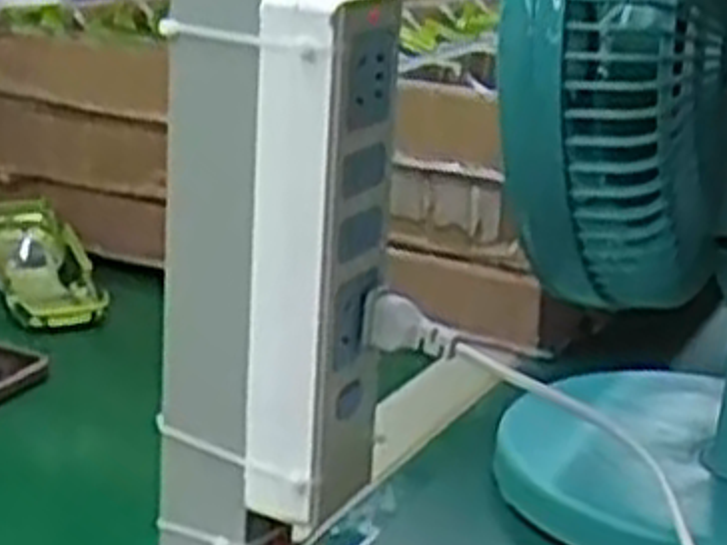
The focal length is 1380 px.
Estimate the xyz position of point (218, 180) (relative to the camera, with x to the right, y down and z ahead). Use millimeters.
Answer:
(-52, -33, 502)

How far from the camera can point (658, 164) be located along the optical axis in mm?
536

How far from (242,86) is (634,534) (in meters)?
0.250

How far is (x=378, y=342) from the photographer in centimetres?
51.9

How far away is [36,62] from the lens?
0.923 metres

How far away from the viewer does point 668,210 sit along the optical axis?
0.540 metres

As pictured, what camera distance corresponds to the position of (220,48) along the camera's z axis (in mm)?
488

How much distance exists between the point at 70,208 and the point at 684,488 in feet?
1.666

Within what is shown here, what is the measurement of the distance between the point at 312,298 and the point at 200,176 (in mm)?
61

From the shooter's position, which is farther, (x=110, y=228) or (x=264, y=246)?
(x=110, y=228)

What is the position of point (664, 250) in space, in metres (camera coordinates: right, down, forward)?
(0.124, -0.009, 0.563)

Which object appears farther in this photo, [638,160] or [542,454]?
[542,454]

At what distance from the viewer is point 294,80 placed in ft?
1.546

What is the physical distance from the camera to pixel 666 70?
0.530 m

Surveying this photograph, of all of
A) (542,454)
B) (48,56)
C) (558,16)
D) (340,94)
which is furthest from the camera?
(48,56)

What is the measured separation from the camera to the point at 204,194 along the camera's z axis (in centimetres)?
50.8

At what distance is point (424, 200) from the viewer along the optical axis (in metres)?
0.830

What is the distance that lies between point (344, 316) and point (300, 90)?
0.089m

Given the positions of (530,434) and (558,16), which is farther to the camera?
(530,434)

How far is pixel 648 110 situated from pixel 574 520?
18.1 cm

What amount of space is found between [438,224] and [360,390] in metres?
0.311

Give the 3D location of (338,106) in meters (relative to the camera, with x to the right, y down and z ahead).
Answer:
(-0.008, -0.056, 0.472)

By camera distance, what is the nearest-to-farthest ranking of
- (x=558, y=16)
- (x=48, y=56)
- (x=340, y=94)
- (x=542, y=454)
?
(x=340, y=94) < (x=558, y=16) < (x=542, y=454) < (x=48, y=56)
